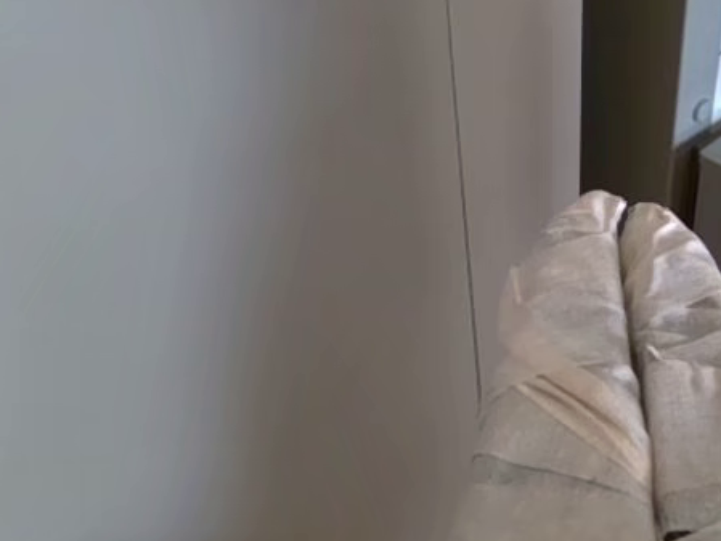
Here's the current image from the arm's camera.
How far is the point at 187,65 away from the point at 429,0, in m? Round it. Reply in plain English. The point at 429,0 lies at a distance from the point at 187,65 of about 0.09 m.
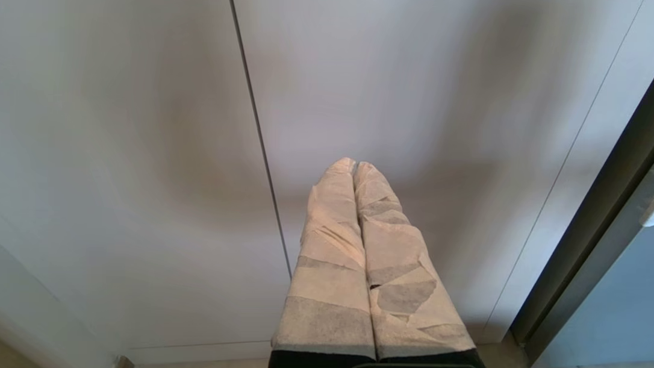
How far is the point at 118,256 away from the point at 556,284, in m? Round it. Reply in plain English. The point at 556,284 lies at a distance from the point at 118,256 of about 0.87 m.
